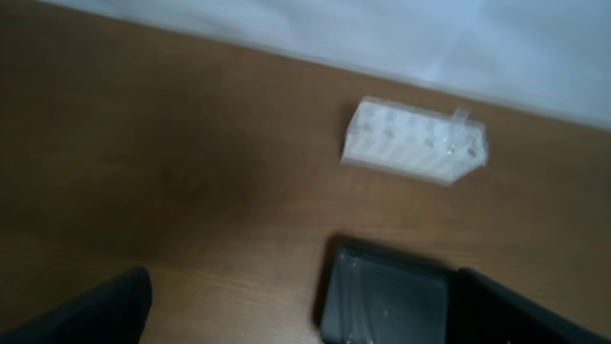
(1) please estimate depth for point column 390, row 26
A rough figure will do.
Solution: approximately 46 cm
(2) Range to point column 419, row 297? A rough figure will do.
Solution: approximately 42 cm
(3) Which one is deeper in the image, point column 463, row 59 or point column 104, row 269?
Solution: point column 463, row 59
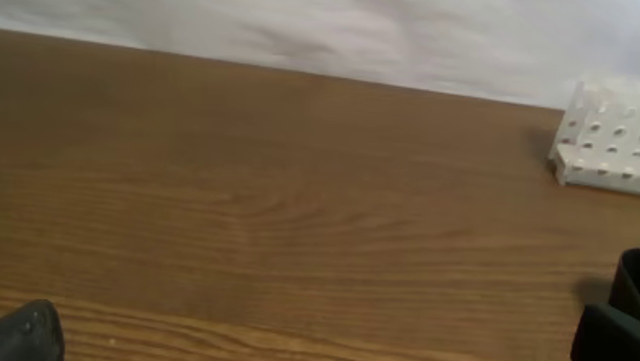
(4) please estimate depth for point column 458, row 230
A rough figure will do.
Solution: approximately 42 cm
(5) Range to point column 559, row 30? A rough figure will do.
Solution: approximately 58 cm
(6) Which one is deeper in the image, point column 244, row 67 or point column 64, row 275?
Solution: point column 244, row 67
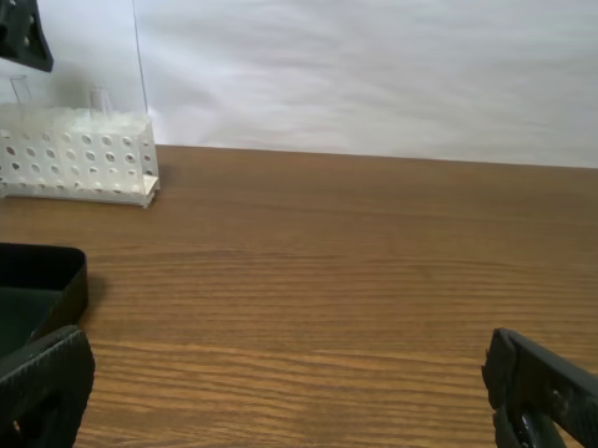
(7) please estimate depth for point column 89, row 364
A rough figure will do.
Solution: approximately 10 cm
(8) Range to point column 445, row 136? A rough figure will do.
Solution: approximately 62 cm
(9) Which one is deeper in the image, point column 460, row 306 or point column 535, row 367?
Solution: point column 460, row 306
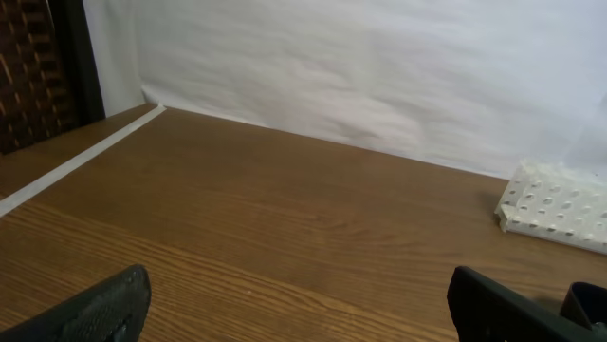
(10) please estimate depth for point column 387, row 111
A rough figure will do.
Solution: approximately 59 cm
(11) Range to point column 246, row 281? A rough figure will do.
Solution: approximately 31 cm
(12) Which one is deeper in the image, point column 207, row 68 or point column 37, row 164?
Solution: point column 207, row 68
